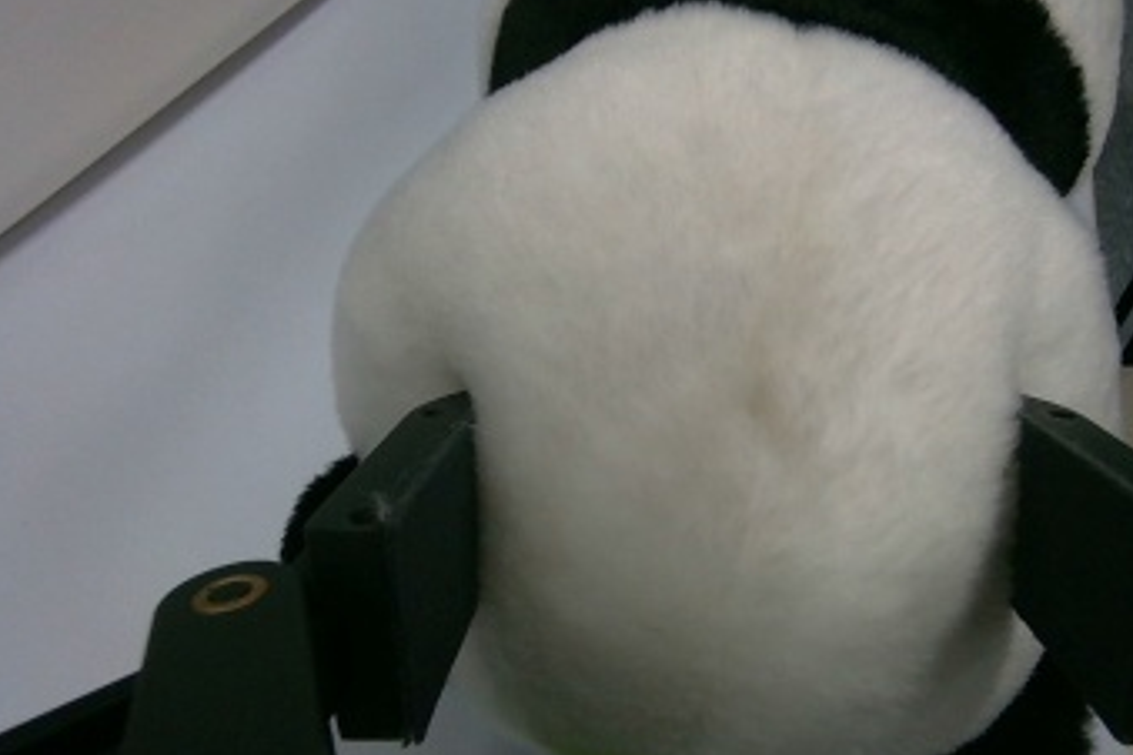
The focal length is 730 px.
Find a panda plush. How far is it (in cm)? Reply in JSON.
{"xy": [733, 402], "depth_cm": 8.3}
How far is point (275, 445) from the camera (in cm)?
19.6
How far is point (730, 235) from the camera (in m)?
0.08
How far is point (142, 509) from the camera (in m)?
0.19
